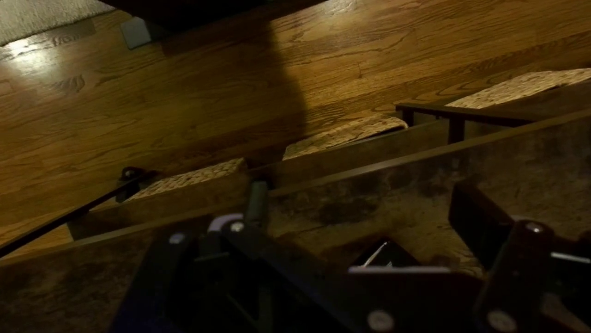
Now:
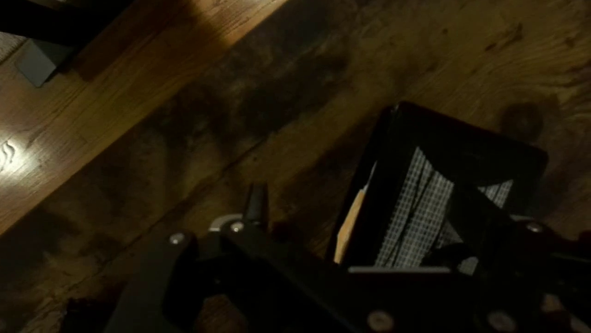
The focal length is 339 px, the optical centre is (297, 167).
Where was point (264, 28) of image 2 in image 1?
[345, 179]
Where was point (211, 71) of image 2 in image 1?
[314, 187]
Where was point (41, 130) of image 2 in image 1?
[113, 77]
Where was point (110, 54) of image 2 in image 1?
[193, 43]
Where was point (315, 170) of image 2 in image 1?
[340, 245]
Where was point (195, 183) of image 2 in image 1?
[284, 230]
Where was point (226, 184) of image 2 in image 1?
[297, 236]
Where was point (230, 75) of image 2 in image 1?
[321, 192]
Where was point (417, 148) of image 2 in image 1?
[387, 260]
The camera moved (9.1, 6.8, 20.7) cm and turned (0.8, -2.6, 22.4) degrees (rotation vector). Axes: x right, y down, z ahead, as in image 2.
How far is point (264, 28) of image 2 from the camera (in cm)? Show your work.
In image 1: (345, 179)
Lens distortion: small
With the camera's turn undone = (345, 179) rotated by (-0.8, 2.6, -22.4) degrees = (362, 161)
Shift in y = 161 - 28 = 133 px
Pixels from centre = 161 - 167 = -6 px
Depth = (focal length * move down - pixels from centre * move ahead) / shift = (339 * 6.8 - (-6) * 20.7) / 133 = (2305.2 - (-124.2)) / 133 = 2429.4 / 133 = 18.3 cm
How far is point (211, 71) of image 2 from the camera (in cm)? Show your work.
In image 1: (314, 187)
Lens distortion: small
With the camera's turn undone = (314, 187) rotated by (-0.8, 2.6, -22.4) degrees = (336, 181)
Shift in x = 336 - 211 = 125 px
Pixels from centre = 336 - 297 = 39 px
Depth = (focal length * move right - pixels from centre * move ahead) / shift = (339 * 9.1 - 39 * 20.7) / 125 = (3084.9 - 807.3) / 125 = 2277.6 / 125 = 18.2 cm
